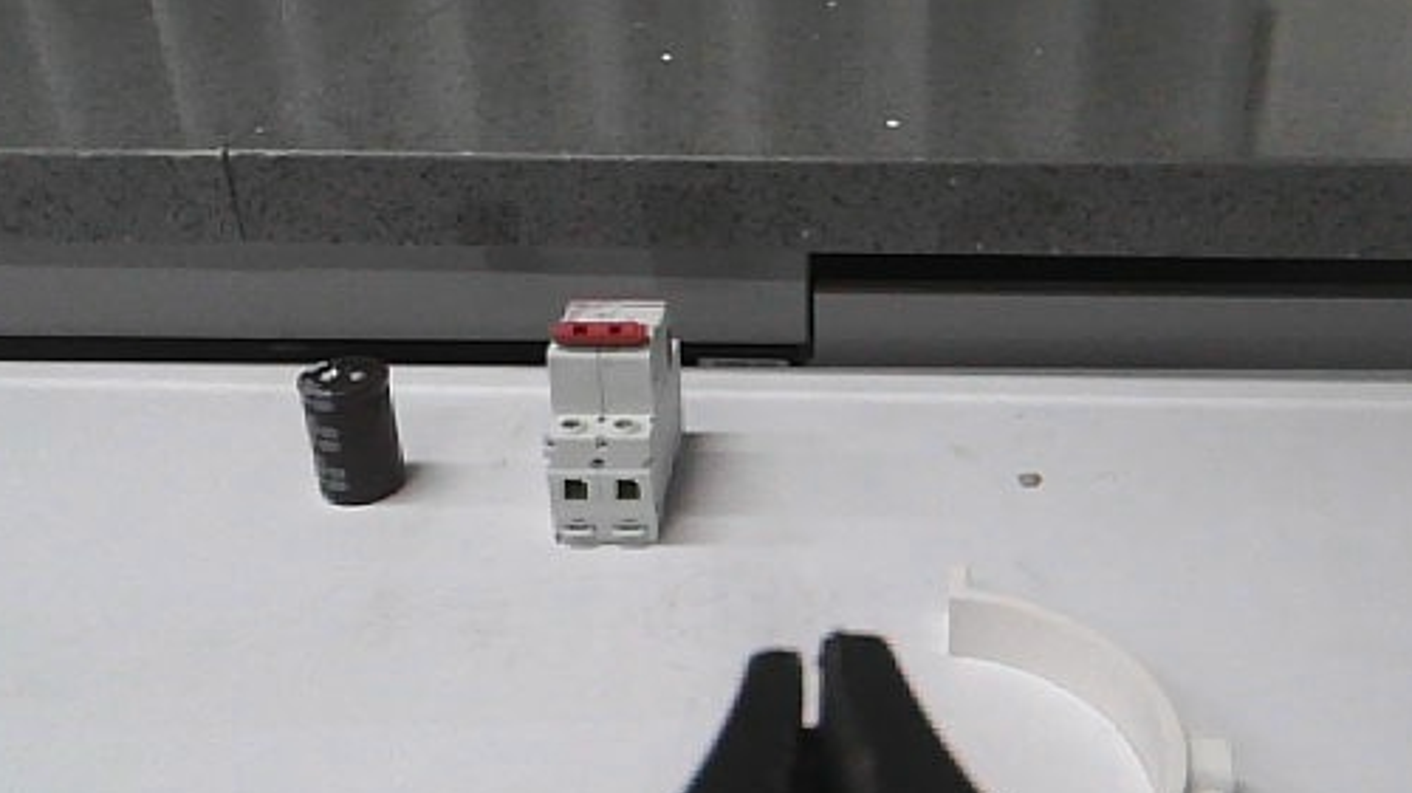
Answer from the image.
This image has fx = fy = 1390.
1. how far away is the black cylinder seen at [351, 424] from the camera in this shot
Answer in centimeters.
approx. 48.4 centimeters
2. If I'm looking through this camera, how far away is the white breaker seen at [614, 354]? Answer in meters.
approx. 0.461 meters
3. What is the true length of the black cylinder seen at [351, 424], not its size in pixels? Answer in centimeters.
approx. 5.3 centimeters
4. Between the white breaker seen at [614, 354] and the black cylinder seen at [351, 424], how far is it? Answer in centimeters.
approx. 10.0 centimeters
